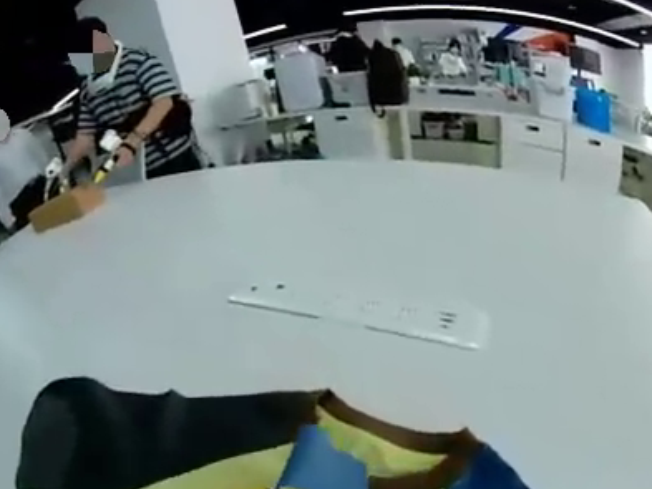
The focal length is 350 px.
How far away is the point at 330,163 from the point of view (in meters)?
0.923

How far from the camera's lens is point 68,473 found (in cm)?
19.6

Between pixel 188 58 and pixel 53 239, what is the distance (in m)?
2.011

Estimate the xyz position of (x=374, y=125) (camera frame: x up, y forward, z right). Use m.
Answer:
(0.737, 2.059, 0.309)

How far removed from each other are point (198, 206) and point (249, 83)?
5.950ft

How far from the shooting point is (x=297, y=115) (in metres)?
2.200

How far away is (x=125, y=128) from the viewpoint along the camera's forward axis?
1250 mm

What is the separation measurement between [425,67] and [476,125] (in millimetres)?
1540

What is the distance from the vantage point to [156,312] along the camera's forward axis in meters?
0.416

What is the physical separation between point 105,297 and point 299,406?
39.9 centimetres

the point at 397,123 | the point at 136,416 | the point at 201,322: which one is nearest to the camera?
the point at 136,416

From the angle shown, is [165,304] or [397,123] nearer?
[165,304]

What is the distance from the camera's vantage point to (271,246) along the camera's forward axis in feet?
1.749

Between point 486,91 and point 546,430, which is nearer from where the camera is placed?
point 546,430

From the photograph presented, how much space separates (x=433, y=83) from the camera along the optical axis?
14.740ft

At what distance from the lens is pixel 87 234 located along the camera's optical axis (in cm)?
80.8

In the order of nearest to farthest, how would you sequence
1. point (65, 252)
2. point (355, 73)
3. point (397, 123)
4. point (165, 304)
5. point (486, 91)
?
point (165, 304) < point (65, 252) < point (355, 73) < point (397, 123) < point (486, 91)

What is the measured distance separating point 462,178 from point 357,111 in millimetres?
1485

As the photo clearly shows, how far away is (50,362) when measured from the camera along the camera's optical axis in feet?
1.134

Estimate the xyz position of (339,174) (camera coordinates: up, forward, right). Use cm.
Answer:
(16.5, 81.9, 3.4)

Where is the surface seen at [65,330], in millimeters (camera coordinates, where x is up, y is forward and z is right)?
(-112, 409, -388)

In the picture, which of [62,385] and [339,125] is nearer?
[62,385]

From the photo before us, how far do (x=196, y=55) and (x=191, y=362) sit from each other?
273.7cm
